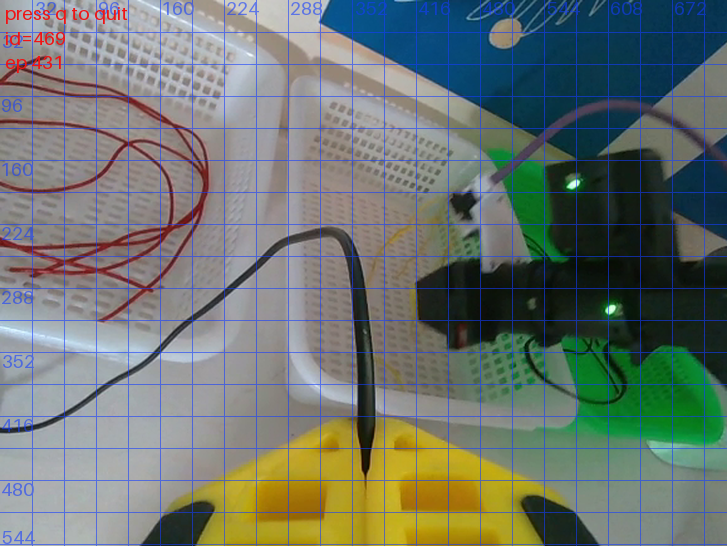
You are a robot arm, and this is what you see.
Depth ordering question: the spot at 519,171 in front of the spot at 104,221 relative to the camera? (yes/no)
no

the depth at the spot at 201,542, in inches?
2.2 inches

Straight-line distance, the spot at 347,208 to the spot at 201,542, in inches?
20.5 inches

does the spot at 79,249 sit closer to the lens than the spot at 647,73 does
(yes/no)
yes

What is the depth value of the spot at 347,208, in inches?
22.3 inches

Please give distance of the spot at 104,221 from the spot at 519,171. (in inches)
19.9 inches

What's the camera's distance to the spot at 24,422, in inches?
12.1 inches

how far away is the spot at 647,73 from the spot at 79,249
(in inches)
25.0 inches

